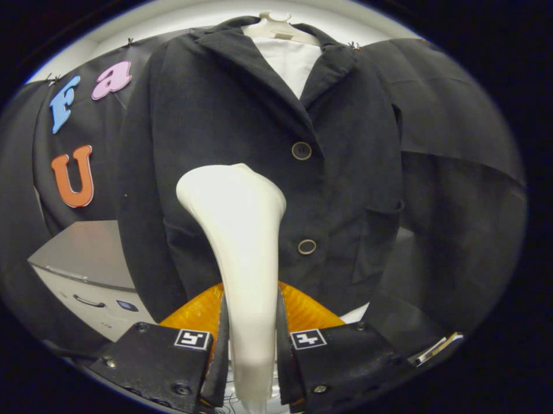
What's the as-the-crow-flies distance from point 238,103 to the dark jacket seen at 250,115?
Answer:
Estimated: 2.0 cm.
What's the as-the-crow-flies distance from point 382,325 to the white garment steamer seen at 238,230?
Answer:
Estimated: 120.2 cm.
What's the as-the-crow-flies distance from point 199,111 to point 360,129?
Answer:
Estimated: 20.0 cm.
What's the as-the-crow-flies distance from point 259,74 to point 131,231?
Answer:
Estimated: 24.4 cm.
